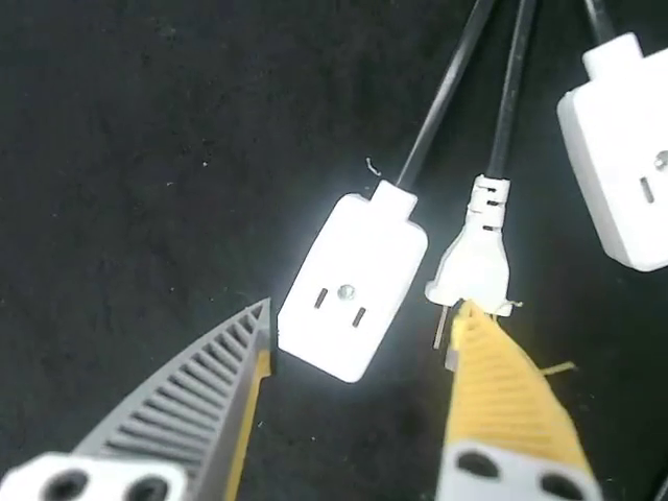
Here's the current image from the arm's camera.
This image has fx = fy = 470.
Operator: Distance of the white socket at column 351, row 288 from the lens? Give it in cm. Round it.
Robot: About 13 cm.
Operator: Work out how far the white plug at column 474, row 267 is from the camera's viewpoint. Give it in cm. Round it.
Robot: About 12 cm.
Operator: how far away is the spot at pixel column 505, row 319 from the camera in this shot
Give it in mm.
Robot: About 144 mm.
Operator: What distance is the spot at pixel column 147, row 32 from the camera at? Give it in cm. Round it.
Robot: About 14 cm.
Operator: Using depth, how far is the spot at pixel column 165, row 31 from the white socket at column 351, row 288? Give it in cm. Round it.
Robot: About 9 cm.
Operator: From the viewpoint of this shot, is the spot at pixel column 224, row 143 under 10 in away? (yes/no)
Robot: Yes.
